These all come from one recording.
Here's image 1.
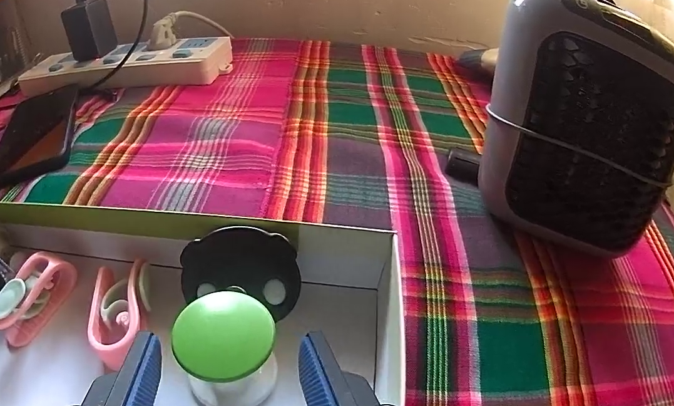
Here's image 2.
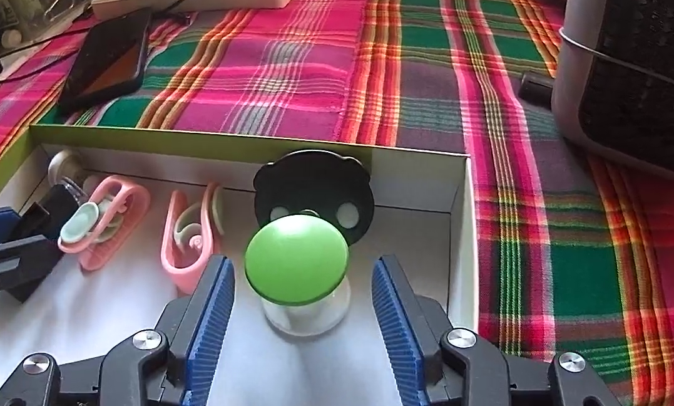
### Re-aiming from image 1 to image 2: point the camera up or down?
down

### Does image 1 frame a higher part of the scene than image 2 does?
yes

